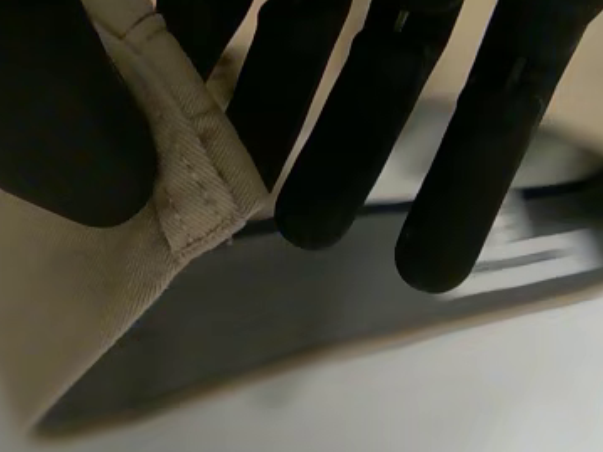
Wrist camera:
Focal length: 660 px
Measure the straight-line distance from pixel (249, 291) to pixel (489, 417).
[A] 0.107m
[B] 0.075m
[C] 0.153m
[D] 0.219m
[A]
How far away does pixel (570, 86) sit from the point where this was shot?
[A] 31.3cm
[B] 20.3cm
[A]
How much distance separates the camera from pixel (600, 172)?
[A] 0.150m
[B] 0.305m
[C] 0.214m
[B]
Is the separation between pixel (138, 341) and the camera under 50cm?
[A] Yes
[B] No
[A]
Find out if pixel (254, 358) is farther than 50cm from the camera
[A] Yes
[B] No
[B]
